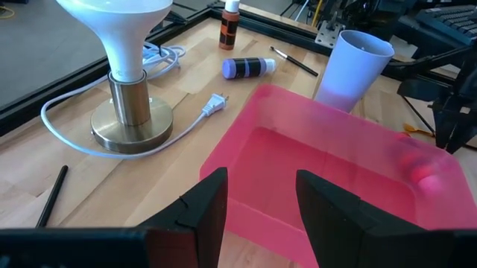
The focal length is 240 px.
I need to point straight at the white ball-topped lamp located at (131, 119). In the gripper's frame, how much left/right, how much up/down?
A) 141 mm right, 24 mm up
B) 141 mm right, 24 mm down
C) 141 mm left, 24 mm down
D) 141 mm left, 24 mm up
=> C)
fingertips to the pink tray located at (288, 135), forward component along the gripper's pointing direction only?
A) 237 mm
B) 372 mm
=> A)
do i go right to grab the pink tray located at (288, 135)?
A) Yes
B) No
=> A)
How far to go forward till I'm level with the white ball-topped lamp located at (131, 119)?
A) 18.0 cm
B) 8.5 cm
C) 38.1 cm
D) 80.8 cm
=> A)
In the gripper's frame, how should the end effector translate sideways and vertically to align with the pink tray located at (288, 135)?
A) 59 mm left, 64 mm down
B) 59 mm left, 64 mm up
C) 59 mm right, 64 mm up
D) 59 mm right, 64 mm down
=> D)
